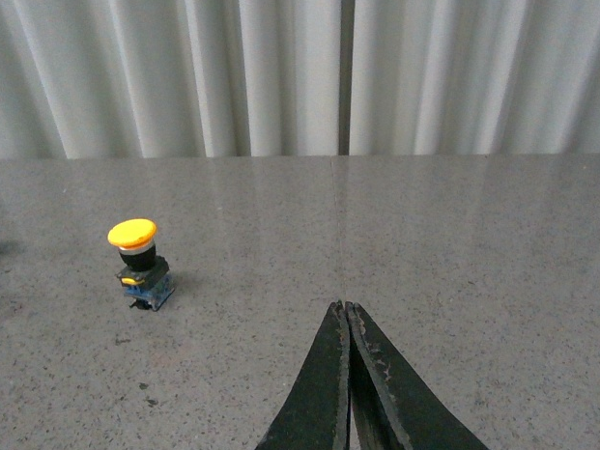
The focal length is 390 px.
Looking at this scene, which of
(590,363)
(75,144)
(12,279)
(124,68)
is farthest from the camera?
(75,144)

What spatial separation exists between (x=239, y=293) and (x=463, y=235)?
0.893 ft

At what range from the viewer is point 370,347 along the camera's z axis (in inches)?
3.09

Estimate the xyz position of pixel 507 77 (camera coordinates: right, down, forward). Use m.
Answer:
(0.342, -0.243, 0.630)

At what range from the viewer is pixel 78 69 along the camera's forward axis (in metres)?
0.655

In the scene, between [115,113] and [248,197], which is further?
[115,113]

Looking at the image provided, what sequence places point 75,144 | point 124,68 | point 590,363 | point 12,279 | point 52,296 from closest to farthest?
1. point 590,363
2. point 52,296
3. point 12,279
4. point 124,68
5. point 75,144

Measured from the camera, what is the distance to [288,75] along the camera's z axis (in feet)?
2.162

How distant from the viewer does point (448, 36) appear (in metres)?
0.598

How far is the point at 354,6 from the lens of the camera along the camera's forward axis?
0.591 m

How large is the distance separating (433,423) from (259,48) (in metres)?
0.646

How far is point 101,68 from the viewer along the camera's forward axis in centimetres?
67.2

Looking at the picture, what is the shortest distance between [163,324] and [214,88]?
17.79 inches

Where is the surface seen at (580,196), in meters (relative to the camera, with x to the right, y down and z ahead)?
(0.398, -0.040, 0.541)

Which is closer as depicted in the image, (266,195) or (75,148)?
(266,195)

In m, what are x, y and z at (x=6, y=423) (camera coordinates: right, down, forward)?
(-0.197, 0.133, 0.255)

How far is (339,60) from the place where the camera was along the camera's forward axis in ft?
2.055

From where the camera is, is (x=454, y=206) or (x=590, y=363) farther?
(x=454, y=206)

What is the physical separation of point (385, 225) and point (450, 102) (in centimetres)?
32.6

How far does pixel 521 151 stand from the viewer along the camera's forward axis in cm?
71.7

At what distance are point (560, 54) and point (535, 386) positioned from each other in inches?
23.26

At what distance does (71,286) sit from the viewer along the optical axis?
0.378m

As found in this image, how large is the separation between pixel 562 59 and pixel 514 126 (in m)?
0.122
